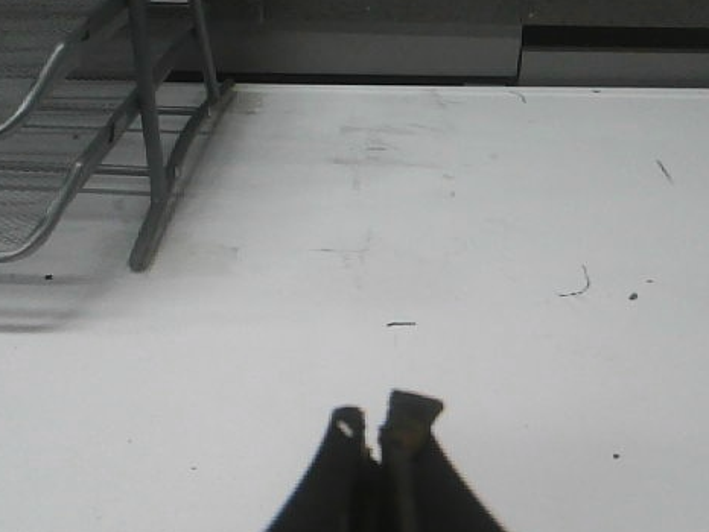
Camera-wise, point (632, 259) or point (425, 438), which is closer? Point (425, 438) is the nearer one.
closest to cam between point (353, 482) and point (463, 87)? Point (353, 482), it seems.
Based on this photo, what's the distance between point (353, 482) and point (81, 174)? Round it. The distance is about 34 cm.
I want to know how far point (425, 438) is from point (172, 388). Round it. roughly 27 cm
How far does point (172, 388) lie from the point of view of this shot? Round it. Point (172, 388) sits about 35 cm away.
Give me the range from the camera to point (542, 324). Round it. Estimated at 39 cm.
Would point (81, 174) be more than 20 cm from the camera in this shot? Yes
